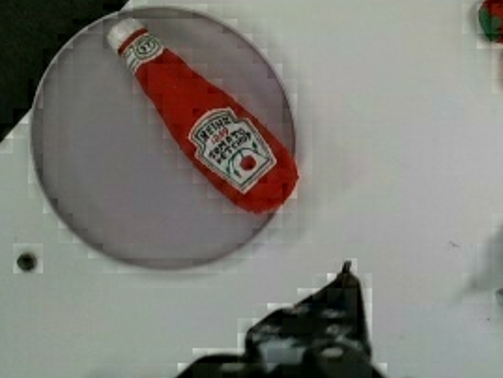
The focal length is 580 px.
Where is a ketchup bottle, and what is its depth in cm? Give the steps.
Location: (232, 148)
Opposite edges: (175, 137), (221, 91)
Size in pixels = sqrt((221 - 175)^2 + (137 - 91)^2) = 65 px
Actual size ≈ 5.6 cm
Depth = focal length * actual size / size in pixels = 580 * 5.6 / 65 = 50.0 cm
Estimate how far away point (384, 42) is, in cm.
55.6
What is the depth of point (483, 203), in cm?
55.7
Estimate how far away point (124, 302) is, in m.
0.551
